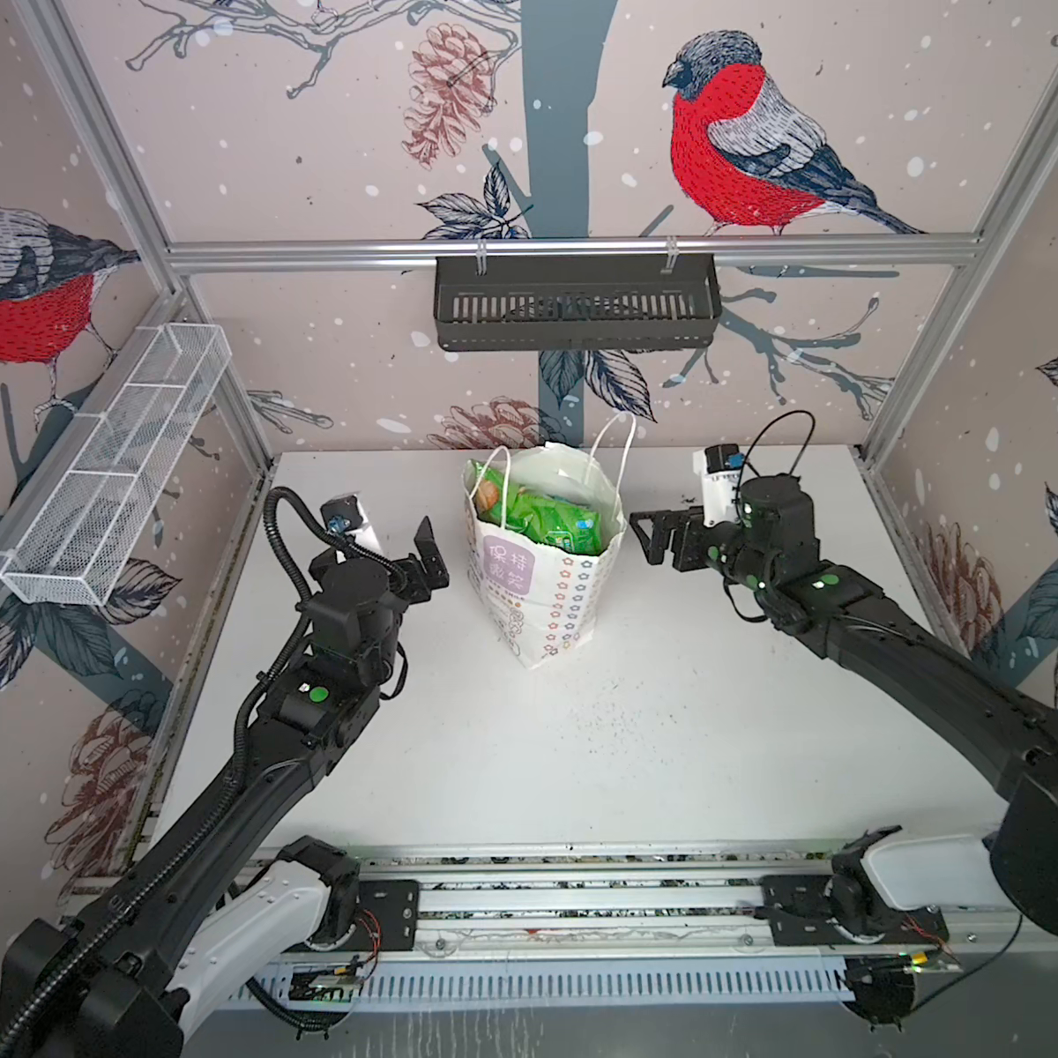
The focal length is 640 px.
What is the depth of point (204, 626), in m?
1.05
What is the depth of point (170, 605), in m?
0.98
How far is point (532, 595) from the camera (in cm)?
83.1
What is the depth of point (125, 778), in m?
0.87
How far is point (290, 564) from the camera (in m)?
0.52
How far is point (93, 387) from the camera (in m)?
0.81
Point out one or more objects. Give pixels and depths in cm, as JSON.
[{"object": "printed white paper bag", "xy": [542, 549], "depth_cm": 77.8}, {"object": "large green chip bag", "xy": [497, 500], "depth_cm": 84.5}, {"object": "white wire mesh basket", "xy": [77, 546], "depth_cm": 70.9}]
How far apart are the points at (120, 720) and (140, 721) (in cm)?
4.3
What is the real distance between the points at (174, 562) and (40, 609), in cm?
26.2
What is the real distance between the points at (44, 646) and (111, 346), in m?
0.40
